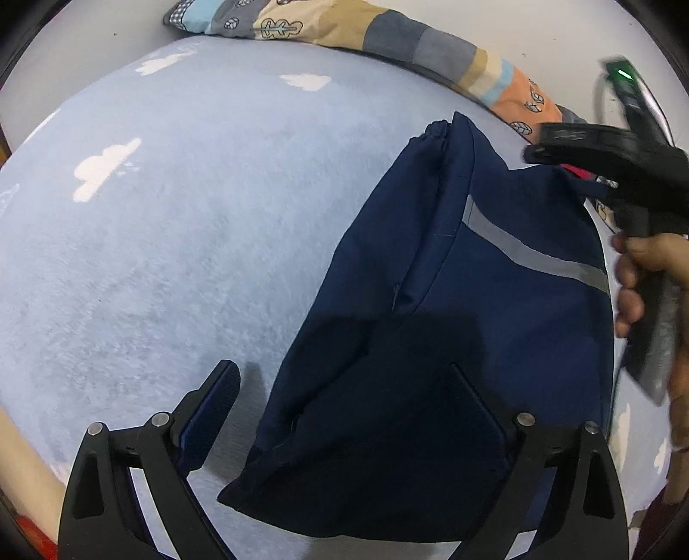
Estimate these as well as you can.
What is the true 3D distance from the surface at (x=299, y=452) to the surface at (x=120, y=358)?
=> 12.1 centimetres
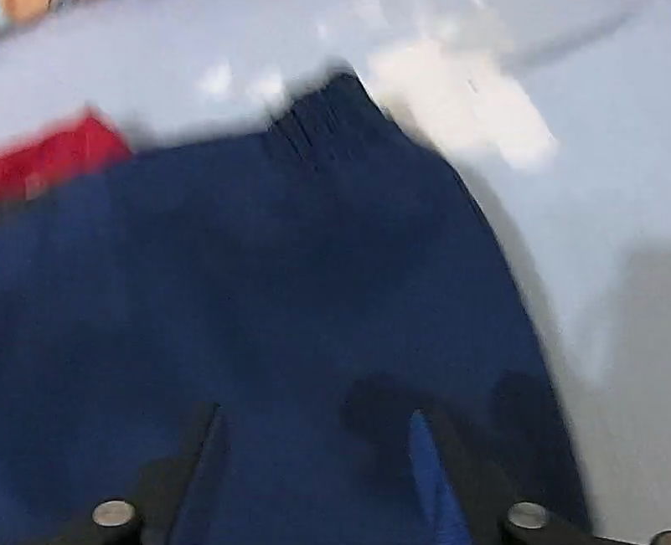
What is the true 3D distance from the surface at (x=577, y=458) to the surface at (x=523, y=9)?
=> 31.5 centimetres
